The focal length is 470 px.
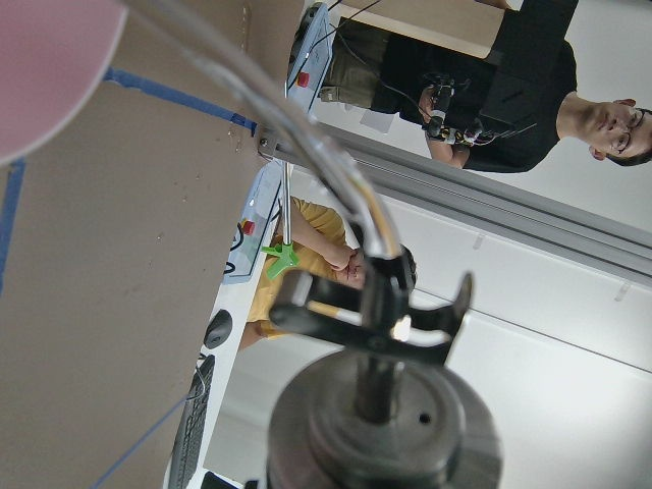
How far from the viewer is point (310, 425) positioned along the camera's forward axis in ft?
0.572

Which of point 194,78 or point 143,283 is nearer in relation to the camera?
point 194,78

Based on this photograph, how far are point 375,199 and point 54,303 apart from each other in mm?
256

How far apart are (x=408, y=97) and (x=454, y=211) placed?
106.4cm

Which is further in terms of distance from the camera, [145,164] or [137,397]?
[137,397]

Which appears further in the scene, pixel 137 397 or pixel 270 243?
pixel 270 243

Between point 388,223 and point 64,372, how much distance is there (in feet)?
1.029

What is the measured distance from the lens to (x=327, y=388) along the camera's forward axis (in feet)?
0.600

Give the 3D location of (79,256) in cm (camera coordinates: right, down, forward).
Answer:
(-17.2, 0.9, 32.8)

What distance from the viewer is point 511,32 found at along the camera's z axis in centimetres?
115.2

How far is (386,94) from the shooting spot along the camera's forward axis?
1589 mm

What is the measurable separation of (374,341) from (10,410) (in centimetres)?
28.3

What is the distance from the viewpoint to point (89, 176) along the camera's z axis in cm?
30.8

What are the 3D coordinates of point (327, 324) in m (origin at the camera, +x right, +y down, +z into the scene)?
(0.000, 0.029, 0.166)

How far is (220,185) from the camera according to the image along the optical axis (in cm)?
54.0

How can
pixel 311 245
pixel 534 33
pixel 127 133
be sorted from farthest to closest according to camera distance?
pixel 311 245
pixel 534 33
pixel 127 133

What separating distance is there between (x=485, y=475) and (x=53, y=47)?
7.29 inches

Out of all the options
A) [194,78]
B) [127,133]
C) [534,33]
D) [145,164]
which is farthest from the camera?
[534,33]

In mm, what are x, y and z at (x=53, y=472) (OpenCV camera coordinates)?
(-231, 193, 395)

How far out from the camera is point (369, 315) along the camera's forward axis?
6.41 inches

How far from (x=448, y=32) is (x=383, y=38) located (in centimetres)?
40.6

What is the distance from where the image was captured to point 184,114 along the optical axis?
40.3 centimetres

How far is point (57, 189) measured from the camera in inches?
11.15
